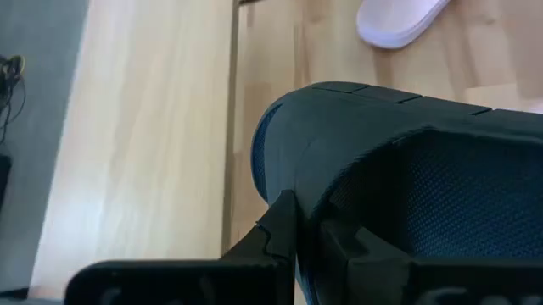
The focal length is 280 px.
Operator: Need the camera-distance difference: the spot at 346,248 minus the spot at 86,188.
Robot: Approximately -18.7 cm.
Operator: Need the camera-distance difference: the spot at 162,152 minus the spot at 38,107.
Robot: Approximately -165.2 cm.
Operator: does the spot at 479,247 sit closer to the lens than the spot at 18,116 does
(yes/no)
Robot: Yes.
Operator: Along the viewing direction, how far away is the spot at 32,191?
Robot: Around 169.8 cm.
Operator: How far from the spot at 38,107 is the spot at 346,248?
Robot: Estimated: 247.8 cm.
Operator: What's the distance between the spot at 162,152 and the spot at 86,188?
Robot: Roughly 8.7 cm in a straight line.
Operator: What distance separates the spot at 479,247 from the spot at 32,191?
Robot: roughly 225.5 cm
